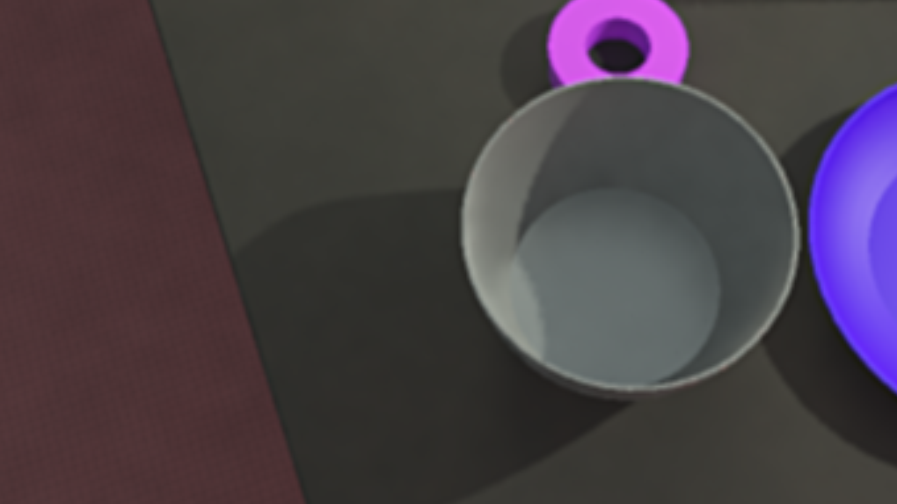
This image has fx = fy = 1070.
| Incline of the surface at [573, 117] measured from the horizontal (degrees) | 82° |
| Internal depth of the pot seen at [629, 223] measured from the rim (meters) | 0.076 m |
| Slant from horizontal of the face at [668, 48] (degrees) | 0° |
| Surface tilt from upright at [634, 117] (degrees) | 10° |
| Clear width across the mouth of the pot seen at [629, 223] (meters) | 0.126 m |
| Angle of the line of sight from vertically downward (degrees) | 20° |
